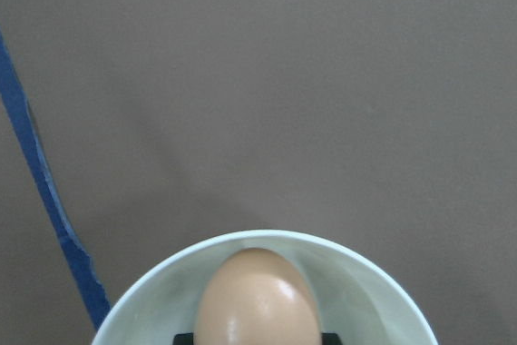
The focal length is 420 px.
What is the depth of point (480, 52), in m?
0.188
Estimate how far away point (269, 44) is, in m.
0.186
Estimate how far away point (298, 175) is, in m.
0.185
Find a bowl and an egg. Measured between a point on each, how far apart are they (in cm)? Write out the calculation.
Bowl: pixel (365, 306), depth ~ 16.4 cm
Egg: pixel (258, 301), depth ~ 14.6 cm
Difference across the image ~ 4.4 cm
Depth difference = 16.4 - 14.6 = 1.8 cm
Total distance = sqrt(difference across the image**2 + depth difference**2) = sqrt(4.4**2 + 1.8**2) = 4.8 cm
